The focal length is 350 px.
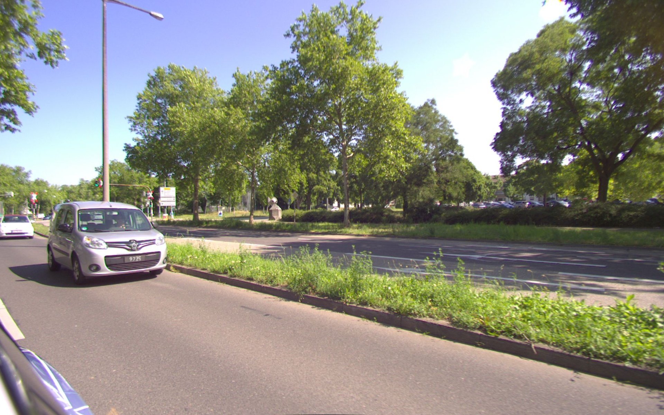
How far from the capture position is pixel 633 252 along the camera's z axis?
451 inches

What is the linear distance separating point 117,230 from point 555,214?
24355mm

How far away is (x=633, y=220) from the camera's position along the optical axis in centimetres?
1981

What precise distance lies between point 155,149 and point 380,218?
24681 millimetres

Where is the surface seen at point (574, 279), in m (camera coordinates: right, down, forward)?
(4.98, 1.43, 6.93)

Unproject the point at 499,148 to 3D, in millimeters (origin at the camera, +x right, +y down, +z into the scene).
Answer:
(12942, -4188, 25793)

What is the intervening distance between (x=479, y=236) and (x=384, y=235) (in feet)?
16.6

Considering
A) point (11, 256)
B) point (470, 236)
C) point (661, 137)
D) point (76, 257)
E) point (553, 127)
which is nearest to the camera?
point (76, 257)

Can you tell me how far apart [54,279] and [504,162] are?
76.1ft

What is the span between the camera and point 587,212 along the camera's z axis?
21.4 m

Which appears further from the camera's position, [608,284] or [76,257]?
[76,257]

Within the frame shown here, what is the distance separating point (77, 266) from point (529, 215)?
25.1m

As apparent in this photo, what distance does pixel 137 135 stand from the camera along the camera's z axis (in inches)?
1508

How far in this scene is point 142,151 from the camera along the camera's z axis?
36603 mm

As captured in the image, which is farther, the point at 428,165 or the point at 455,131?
the point at 455,131

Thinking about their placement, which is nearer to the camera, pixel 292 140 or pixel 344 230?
pixel 344 230

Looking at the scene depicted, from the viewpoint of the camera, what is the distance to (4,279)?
7917 mm

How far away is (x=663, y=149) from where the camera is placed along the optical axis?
97.2 feet

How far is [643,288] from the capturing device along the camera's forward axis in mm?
6062

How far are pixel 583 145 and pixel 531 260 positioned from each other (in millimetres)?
19511

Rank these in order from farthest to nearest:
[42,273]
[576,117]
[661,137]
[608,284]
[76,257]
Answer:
[661,137] > [576,117] > [42,273] > [76,257] > [608,284]

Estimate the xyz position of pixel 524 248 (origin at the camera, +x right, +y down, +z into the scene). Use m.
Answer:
(7.33, 1.52, 12.77)

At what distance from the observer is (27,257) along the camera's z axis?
12164 millimetres
